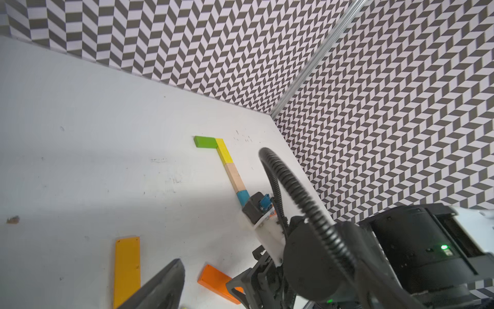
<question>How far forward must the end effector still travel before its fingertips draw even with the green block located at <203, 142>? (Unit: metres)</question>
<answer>about 0.405 metres</answer>
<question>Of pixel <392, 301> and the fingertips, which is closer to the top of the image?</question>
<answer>the fingertips</answer>
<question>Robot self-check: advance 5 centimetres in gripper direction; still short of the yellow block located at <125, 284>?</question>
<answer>yes</answer>
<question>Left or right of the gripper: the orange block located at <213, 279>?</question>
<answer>left</answer>
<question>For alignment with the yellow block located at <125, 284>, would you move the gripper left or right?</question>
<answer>left</answer>
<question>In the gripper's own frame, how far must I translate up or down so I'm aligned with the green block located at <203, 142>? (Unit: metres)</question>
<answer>down 0.083 metres</answer>
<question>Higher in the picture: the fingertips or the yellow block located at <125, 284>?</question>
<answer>the fingertips</answer>
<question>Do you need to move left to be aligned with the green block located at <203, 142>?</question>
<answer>yes</answer>
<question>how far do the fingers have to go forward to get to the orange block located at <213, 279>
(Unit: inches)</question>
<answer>about 5.1 inches</answer>
